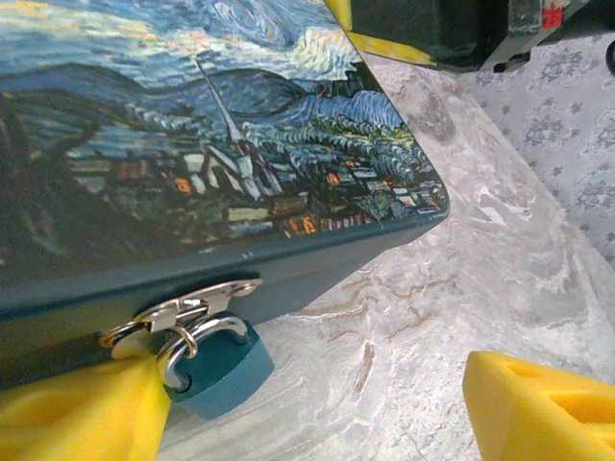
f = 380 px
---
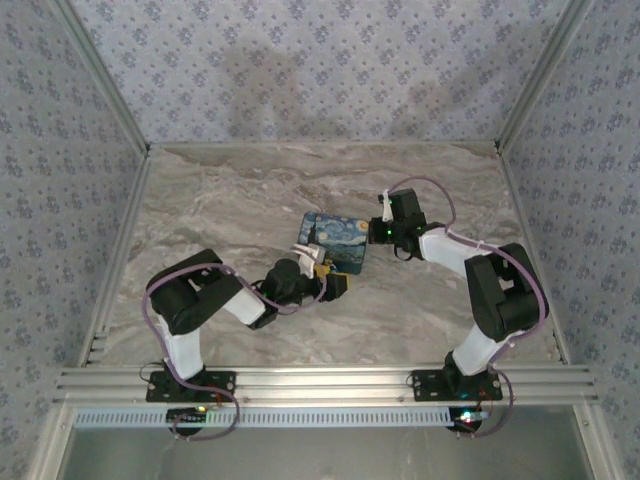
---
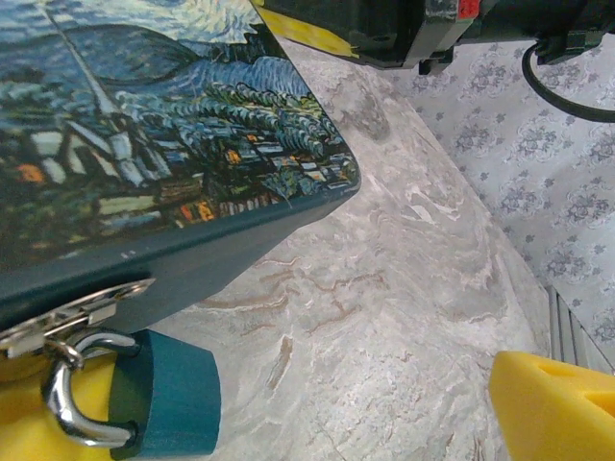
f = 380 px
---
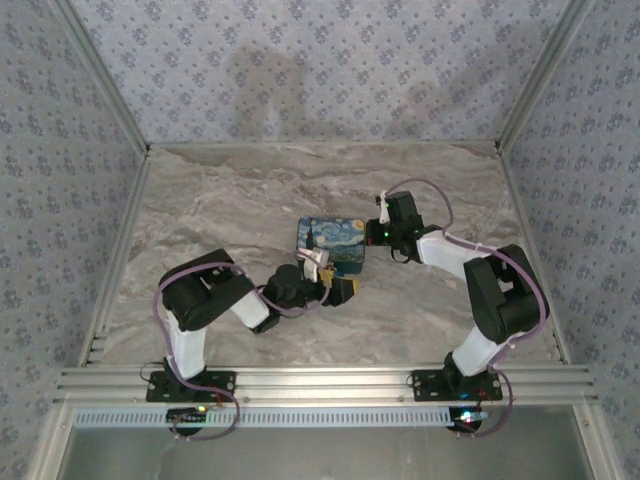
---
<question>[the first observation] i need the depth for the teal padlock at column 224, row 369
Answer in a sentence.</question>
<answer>It's 0.088 m away.</answer>
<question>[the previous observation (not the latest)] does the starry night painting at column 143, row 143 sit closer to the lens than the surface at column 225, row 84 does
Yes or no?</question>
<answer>Yes.</answer>
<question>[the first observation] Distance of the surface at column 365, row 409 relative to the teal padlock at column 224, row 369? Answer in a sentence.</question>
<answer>The distance is about 0.084 m.</answer>
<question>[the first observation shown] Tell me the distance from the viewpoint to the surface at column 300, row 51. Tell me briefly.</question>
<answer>Estimated at 0.107 m.</answer>
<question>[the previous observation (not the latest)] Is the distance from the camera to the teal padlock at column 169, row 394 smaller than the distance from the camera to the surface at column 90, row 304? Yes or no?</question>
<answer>No.</answer>
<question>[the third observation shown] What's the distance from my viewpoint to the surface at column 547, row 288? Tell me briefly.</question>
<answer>Maybe 0.554 m.</answer>
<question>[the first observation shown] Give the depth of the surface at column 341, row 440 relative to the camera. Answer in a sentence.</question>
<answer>It's roughly 0.136 m from the lens.</answer>
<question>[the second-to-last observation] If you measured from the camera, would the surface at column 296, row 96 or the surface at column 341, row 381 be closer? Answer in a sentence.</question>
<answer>I'd say the surface at column 296, row 96.</answer>
